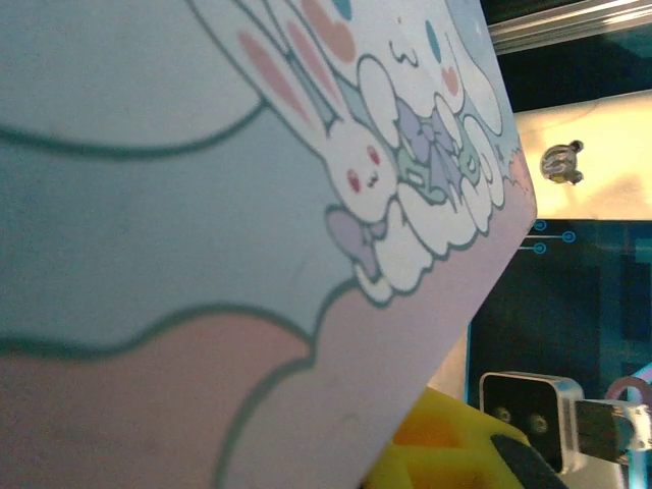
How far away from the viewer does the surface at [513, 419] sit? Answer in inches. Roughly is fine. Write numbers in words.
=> Eight inches.
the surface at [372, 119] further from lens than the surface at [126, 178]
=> Yep.
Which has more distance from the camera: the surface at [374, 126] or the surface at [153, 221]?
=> The surface at [374, 126].
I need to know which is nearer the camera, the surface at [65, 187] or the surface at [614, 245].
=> The surface at [65, 187].
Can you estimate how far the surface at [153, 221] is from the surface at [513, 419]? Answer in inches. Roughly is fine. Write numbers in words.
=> Eight inches.
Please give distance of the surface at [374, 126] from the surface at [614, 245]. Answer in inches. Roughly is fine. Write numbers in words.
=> Twenty-five inches.
